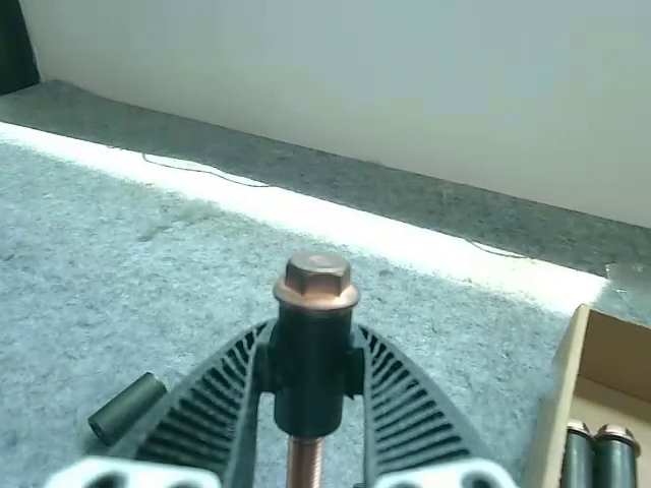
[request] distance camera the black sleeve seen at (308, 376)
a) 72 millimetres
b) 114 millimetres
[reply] b) 114 millimetres
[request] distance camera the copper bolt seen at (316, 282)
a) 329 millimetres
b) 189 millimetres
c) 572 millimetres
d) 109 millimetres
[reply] d) 109 millimetres
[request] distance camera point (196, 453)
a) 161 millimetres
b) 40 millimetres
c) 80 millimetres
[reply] c) 80 millimetres
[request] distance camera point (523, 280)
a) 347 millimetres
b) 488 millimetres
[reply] a) 347 millimetres
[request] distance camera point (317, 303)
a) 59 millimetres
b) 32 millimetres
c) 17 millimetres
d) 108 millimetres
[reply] d) 108 millimetres
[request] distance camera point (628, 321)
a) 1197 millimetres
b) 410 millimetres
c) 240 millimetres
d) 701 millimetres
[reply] c) 240 millimetres
